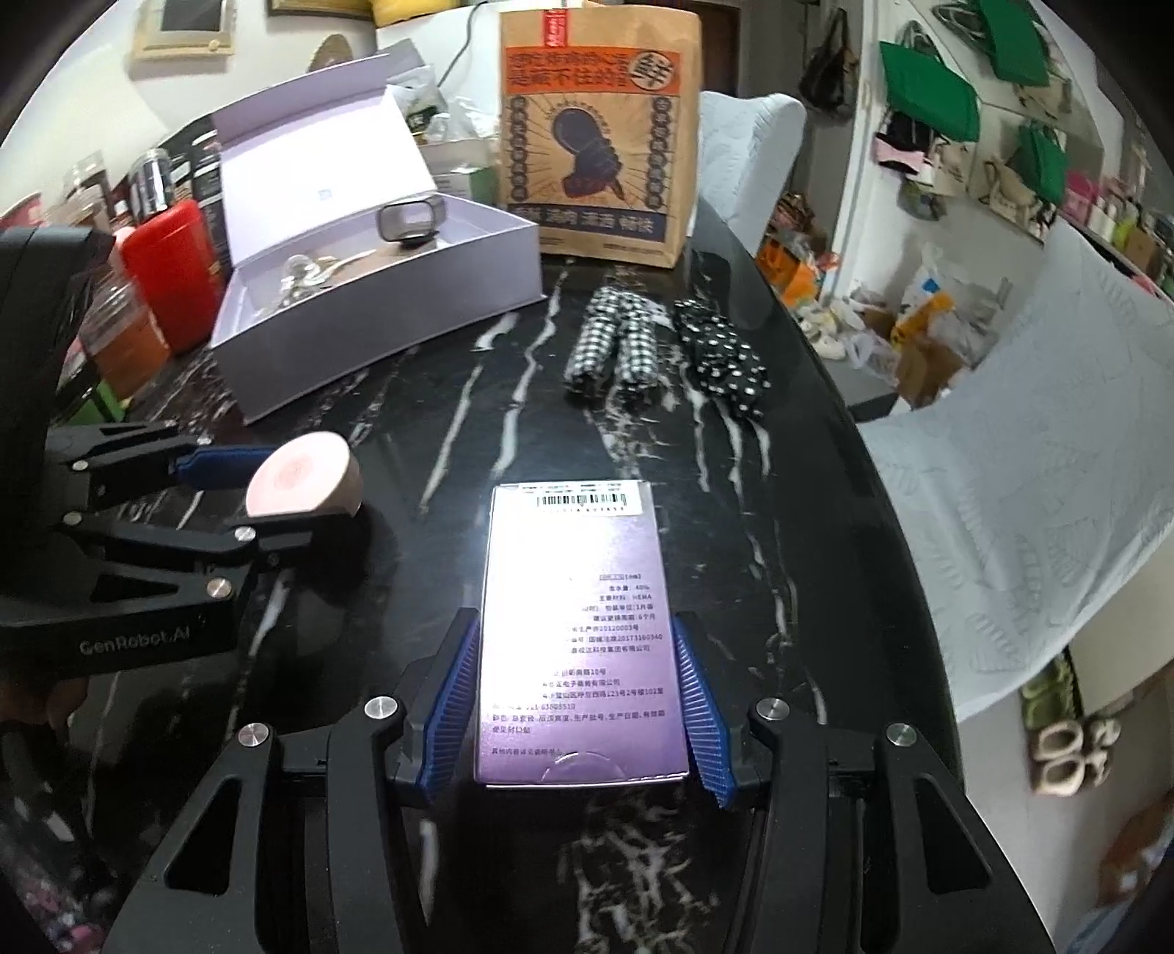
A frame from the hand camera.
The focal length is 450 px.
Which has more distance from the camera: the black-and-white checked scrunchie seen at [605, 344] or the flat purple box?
The black-and-white checked scrunchie
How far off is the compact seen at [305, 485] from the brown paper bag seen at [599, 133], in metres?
0.323 m
